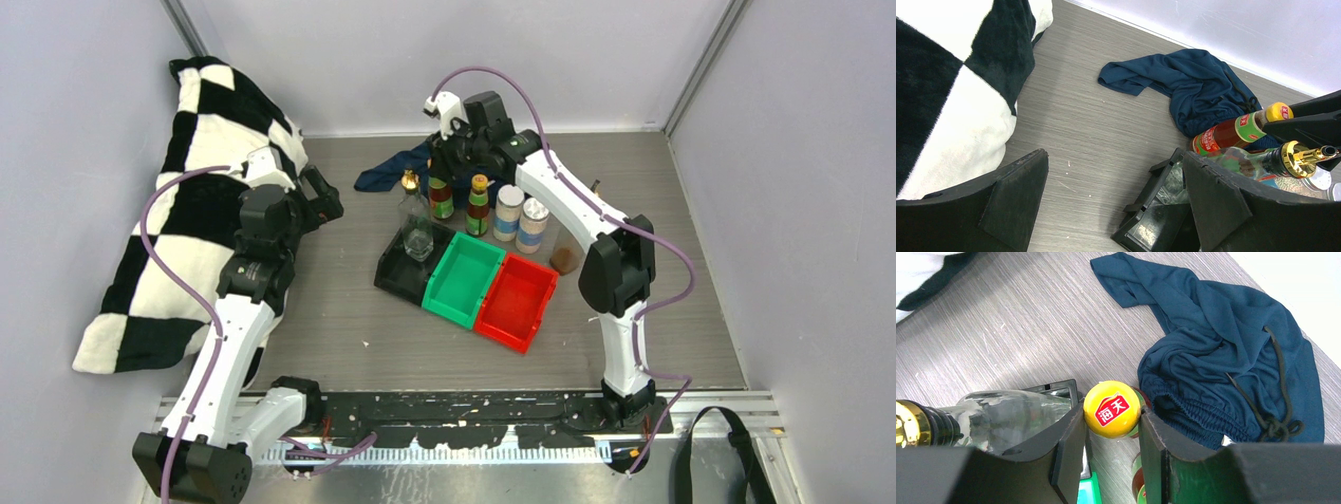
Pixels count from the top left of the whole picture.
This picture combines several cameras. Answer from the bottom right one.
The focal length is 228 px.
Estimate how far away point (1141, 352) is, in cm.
35.7
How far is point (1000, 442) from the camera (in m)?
0.15
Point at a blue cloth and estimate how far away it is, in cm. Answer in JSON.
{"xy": [1221, 356], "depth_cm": 28.8}
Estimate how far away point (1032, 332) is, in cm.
37.4
